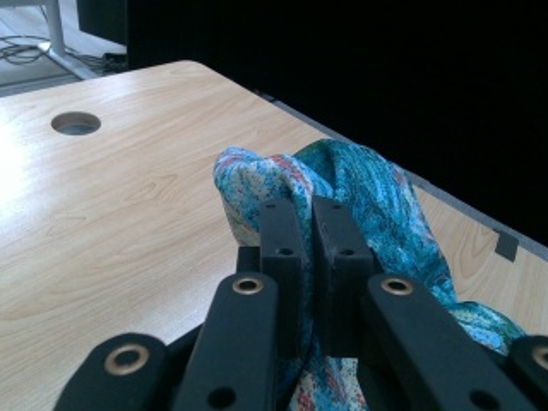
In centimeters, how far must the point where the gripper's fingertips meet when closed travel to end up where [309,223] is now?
0.5

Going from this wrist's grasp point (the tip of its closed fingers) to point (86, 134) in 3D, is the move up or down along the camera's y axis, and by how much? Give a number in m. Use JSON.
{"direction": "up", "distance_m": 0.084}

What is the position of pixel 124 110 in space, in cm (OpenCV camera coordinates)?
(-18.2, -11.5, 44.7)

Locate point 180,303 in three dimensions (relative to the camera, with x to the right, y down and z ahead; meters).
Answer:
(-0.068, 0.072, 0.270)

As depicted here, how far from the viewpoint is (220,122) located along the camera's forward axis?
47.4 centimetres

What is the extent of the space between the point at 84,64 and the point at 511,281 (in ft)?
6.56

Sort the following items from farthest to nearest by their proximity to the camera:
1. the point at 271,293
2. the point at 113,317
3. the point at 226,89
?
the point at 226,89
the point at 113,317
the point at 271,293

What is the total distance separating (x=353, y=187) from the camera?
14.4 centimetres

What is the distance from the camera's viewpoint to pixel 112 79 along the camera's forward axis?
498 mm

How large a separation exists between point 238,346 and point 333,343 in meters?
0.03

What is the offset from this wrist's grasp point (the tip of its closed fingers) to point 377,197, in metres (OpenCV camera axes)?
(0.032, -0.010, 0.030)

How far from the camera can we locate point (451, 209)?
1.444ft

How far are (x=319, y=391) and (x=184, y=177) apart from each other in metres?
0.31

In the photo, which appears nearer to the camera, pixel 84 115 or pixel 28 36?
pixel 84 115

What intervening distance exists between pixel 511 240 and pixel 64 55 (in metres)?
2.07

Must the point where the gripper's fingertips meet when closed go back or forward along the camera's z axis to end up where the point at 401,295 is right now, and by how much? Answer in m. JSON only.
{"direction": "back", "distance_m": 0.043}

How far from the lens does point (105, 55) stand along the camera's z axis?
188.0cm

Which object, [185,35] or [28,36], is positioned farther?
[28,36]

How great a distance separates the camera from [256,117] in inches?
19.91

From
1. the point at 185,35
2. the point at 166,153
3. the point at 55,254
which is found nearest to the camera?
the point at 55,254

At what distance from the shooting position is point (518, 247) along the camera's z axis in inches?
16.19

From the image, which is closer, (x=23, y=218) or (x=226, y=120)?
(x=23, y=218)

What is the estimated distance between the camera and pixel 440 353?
0.06 m

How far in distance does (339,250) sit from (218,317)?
0.03m

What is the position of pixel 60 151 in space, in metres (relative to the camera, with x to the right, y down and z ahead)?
(-0.212, -0.054, 0.364)

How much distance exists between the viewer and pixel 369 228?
0.454 ft

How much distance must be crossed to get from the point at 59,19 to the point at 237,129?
175.7cm
